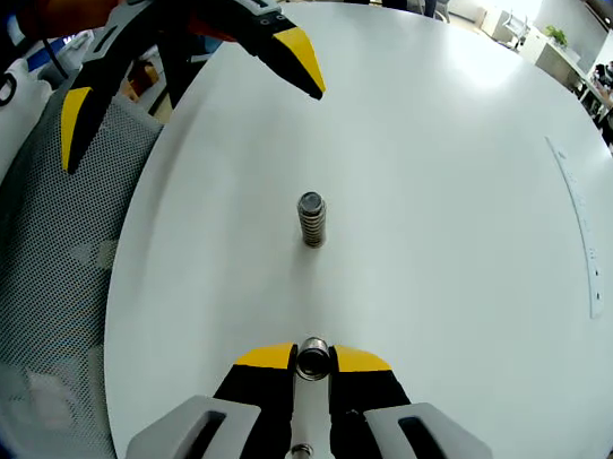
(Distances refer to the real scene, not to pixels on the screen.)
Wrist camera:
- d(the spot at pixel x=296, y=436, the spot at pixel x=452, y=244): 19.4 cm
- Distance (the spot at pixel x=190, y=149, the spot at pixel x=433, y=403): 32.0 cm
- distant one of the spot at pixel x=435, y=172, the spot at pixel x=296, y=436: The spot at pixel x=435, y=172
